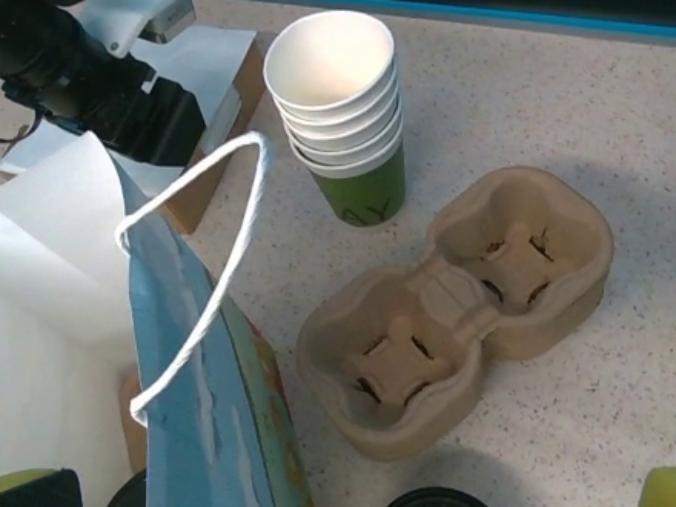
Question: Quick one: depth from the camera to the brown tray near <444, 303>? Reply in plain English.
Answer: The scene depth at the brown tray near <444, 303> is 376 mm.

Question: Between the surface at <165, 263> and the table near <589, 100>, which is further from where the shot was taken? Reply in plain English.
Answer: Checking the table near <589, 100> against the surface at <165, 263>, the farther from the camera turns out to be the table near <589, 100>.

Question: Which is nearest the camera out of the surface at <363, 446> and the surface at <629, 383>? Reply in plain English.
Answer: Between the surface at <363, 446> and the surface at <629, 383>, the one more in the foreground is the surface at <363, 446>.

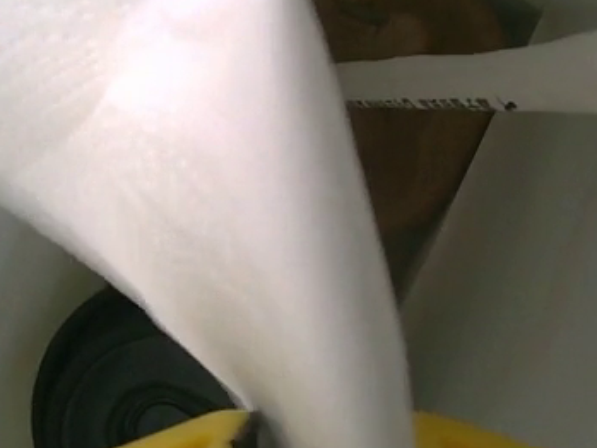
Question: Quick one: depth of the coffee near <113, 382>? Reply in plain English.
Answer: The scene depth at the coffee near <113, 382> is 184 mm.

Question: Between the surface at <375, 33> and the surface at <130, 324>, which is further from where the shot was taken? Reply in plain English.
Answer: Checking the surface at <130, 324> against the surface at <375, 33>, the farther from the camera turns out to be the surface at <375, 33>.

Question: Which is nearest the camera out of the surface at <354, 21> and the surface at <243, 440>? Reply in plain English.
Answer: Between the surface at <354, 21> and the surface at <243, 440>, the one more in the foreground is the surface at <243, 440>.

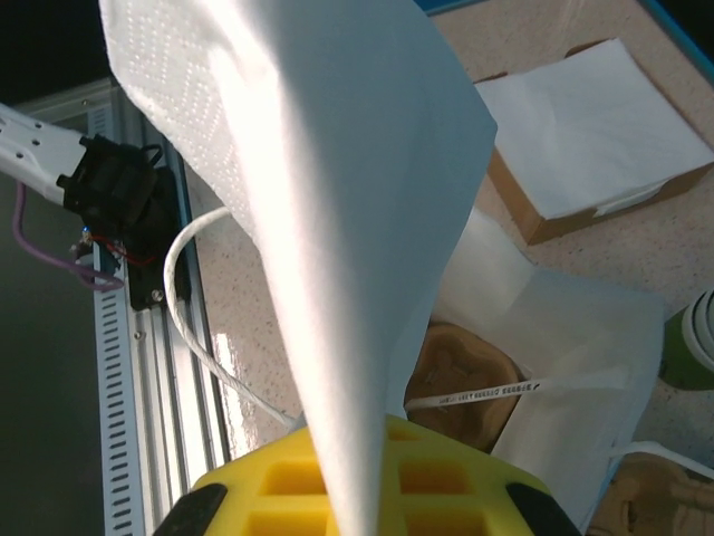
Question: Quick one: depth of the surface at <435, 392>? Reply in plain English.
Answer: The scene depth at the surface at <435, 392> is 441 mm.

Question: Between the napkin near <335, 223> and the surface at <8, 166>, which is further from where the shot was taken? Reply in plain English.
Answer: Checking the surface at <8, 166> against the napkin near <335, 223>, the farther from the camera turns out to be the surface at <8, 166>.

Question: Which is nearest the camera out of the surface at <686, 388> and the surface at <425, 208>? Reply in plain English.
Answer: Between the surface at <686, 388> and the surface at <425, 208>, the one more in the foreground is the surface at <425, 208>.

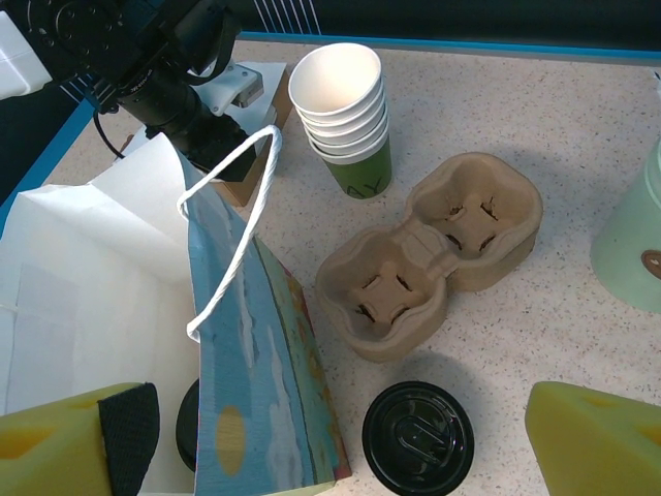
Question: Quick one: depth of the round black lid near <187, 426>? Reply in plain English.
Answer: The scene depth at the round black lid near <187, 426> is 309 mm.

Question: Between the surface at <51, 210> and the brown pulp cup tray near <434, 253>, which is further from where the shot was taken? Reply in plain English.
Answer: Checking the brown pulp cup tray near <434, 253> against the surface at <51, 210>, the farther from the camera turns out to be the brown pulp cup tray near <434, 253>.

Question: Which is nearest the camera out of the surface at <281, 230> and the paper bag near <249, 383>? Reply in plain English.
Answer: Between the surface at <281, 230> and the paper bag near <249, 383>, the one more in the foreground is the paper bag near <249, 383>.

